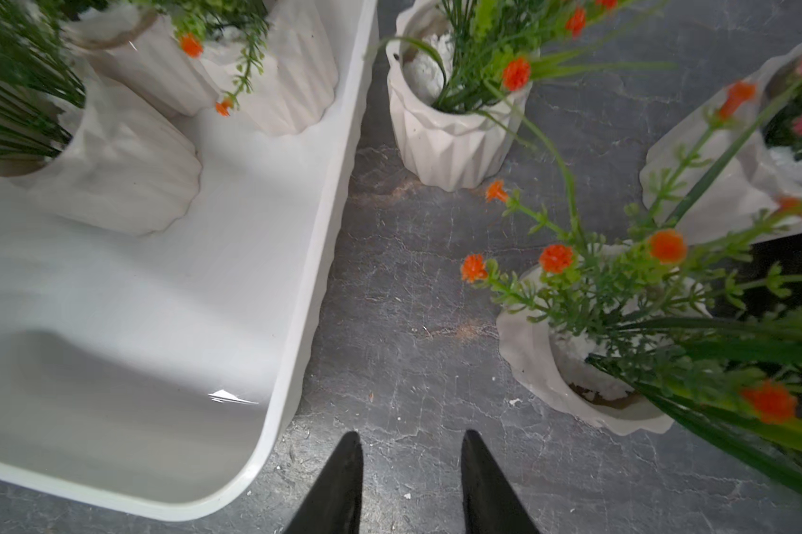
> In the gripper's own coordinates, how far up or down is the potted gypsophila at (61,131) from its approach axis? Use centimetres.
7.6 cm up
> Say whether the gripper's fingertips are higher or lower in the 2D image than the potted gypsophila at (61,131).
lower
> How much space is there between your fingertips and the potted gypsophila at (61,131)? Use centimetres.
25.7 cm
